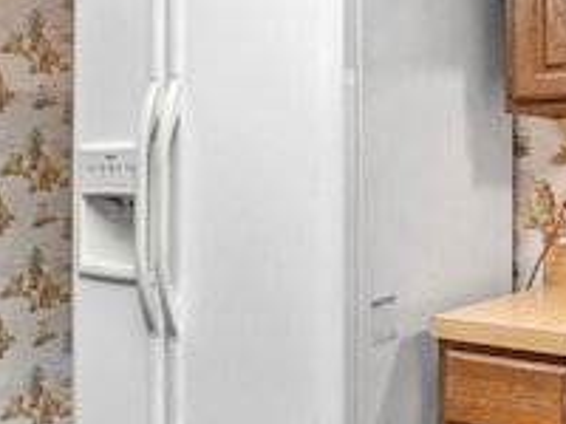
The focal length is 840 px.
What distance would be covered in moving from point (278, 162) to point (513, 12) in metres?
0.71

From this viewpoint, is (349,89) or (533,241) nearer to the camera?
(349,89)

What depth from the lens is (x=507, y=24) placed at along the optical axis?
6.55 ft

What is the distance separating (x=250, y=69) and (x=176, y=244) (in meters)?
0.44

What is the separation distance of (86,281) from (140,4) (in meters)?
0.71

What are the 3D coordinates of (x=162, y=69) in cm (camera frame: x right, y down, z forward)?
(-28, -33, 192)

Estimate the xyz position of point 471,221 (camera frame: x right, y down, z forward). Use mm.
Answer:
(460, 22, 2076)

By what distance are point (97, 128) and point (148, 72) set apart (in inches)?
9.2

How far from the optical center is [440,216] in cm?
196

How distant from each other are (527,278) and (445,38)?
0.73 meters

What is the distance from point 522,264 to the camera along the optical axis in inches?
90.6

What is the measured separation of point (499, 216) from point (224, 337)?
2.71 feet

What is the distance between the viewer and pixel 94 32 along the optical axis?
2077 millimetres

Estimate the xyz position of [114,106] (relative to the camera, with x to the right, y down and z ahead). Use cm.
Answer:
(-41, -26, 204)

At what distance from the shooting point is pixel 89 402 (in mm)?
2128

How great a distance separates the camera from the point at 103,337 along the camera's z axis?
6.85 ft

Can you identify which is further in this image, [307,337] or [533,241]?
[533,241]

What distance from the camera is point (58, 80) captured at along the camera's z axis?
11.0 ft

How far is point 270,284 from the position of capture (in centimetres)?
175

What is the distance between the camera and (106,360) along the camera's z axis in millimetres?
2077
